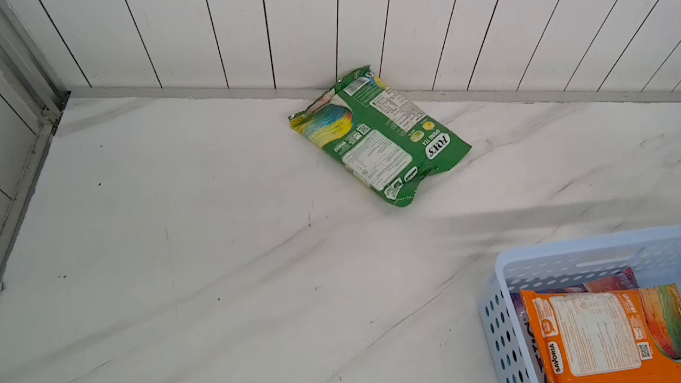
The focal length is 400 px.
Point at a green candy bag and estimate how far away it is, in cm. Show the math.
Location: (362, 121)
Edge pixels: (325, 93), (429, 174)
Size in pixels = √((429 − 325)² + (174 − 93)²) = 132 px
Real size ≈ 15.8 cm
Distance from the camera = focal length × real size ÷ size in pixels = 400 × 15.8 ÷ 132 = 47.9 cm
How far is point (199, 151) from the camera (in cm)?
44.1
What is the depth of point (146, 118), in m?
0.45
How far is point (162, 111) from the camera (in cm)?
46.1
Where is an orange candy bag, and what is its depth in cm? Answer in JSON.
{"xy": [614, 341], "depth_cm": 32.2}
